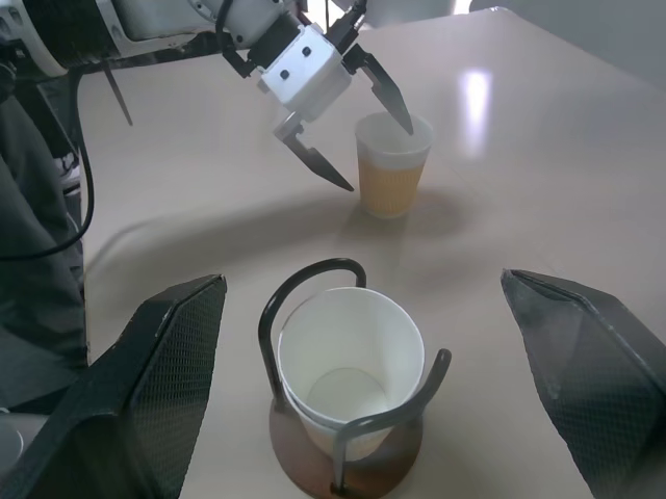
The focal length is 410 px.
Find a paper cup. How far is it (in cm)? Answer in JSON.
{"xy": [391, 155], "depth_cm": 35.4}
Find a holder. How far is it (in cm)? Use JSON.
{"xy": [323, 477], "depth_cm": 25.9}
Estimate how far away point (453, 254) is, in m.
0.389
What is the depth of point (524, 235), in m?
0.407
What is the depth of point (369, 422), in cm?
18.5
